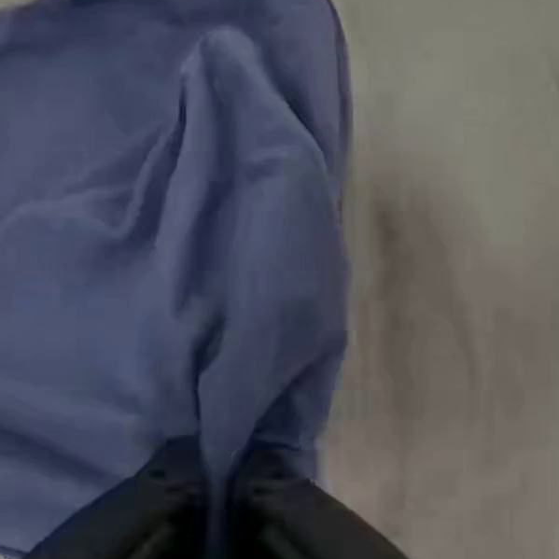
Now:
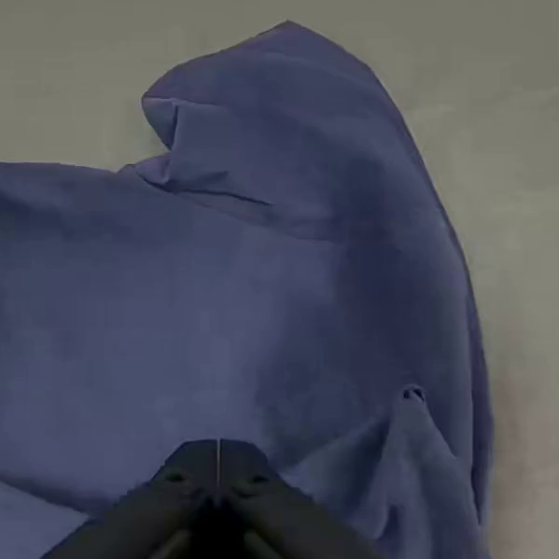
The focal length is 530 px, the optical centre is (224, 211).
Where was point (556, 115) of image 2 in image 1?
out of view
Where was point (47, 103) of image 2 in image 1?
out of view
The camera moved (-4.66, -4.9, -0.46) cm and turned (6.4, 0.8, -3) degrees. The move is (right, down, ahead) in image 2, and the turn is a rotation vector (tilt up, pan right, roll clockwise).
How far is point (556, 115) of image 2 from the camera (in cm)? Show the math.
Match in image 1: out of view, so can't triangulate
Depth by eye: about 30.5 cm
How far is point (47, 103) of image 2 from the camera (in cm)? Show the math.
Match in image 1: out of view, so can't triangulate
Depth by eye: about 40.7 cm
